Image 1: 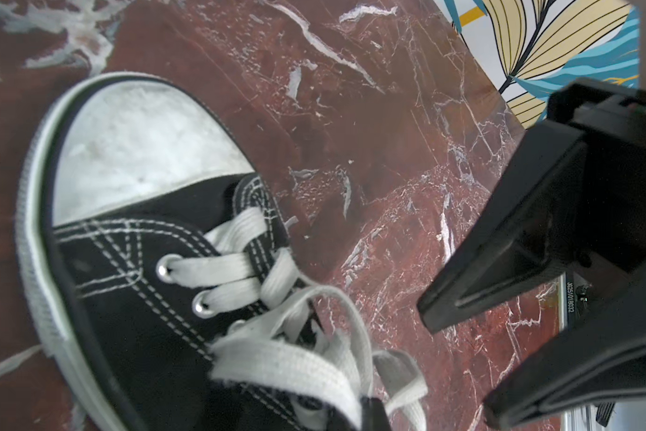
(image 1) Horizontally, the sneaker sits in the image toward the left.
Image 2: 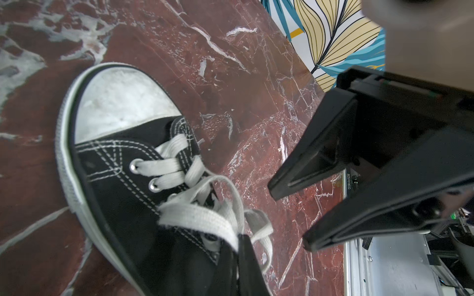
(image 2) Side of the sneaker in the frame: left.
